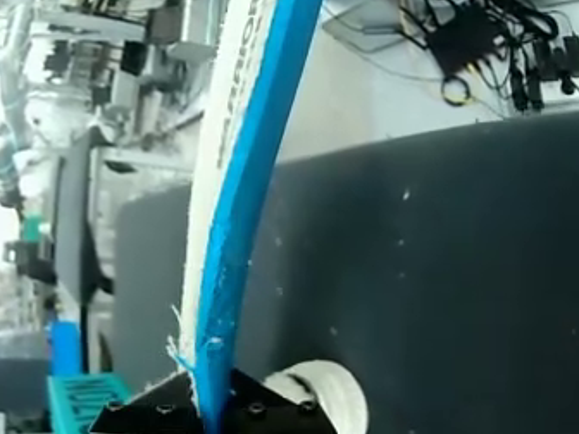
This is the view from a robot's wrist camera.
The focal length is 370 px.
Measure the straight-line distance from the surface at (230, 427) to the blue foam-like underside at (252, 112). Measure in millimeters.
70mm.
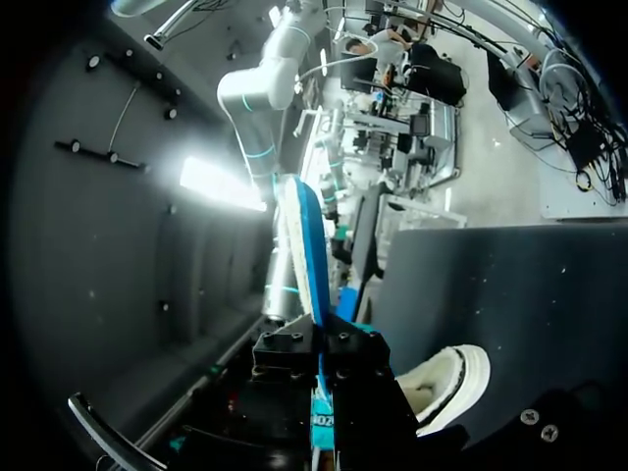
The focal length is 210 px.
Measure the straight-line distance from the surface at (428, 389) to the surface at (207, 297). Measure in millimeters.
4065mm.
